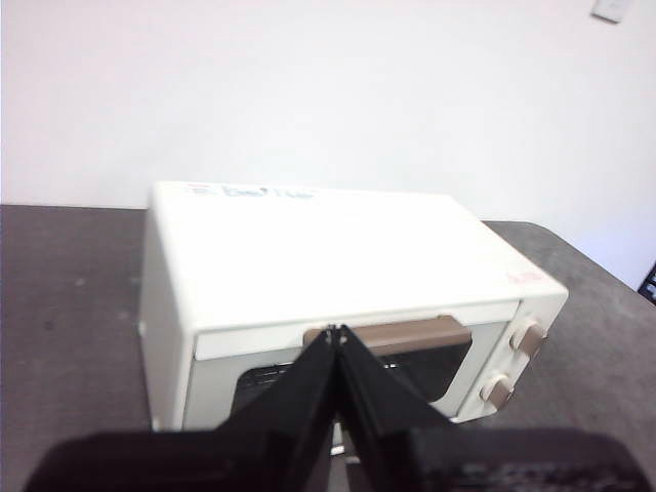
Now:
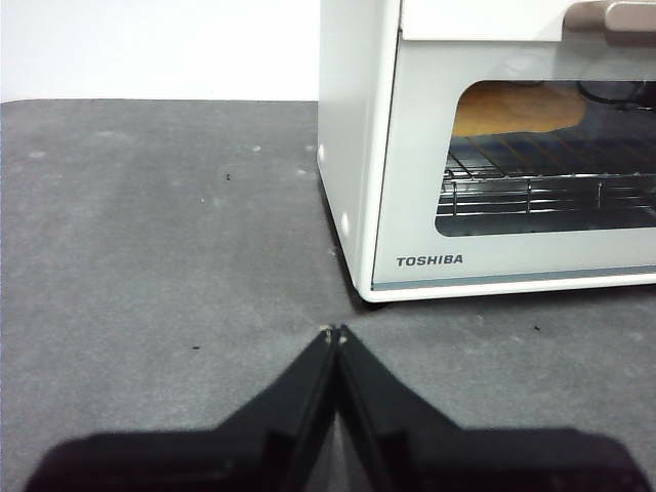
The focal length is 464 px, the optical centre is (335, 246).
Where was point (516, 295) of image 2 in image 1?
hidden
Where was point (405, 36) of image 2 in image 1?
[197, 359]
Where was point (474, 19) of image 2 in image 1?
[244, 346]
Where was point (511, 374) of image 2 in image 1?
out of view
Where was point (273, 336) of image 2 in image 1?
out of view
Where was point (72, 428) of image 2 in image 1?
out of view
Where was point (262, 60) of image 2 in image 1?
[90, 174]
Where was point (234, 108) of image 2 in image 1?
[56, 219]
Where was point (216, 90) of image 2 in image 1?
[37, 197]
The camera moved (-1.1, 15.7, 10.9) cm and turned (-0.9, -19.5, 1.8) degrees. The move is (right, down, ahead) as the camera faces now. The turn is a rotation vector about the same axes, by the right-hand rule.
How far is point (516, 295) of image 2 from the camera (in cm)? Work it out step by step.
Match in image 1: hidden, so can't triangulate
Depth: about 33.4 cm
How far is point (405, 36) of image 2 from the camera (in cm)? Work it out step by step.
Match in image 1: (197, 359)
Lens distortion: small
With the camera's turn undone = (197, 359) rotated by (0.9, 19.5, -1.8) degrees = (362, 349)
Disparity in y = 349 - 36 = 313 px
Pixels from centre = 349 - 246 = 103 px
Depth = (focal length * move down - pixels from centre * move ahead) / disparity = (464 * 15.7 - 103 * 10.9) / 313 = (7284.8 - 1122.7) / 313 = 6162.1 / 313 = 19.7 cm
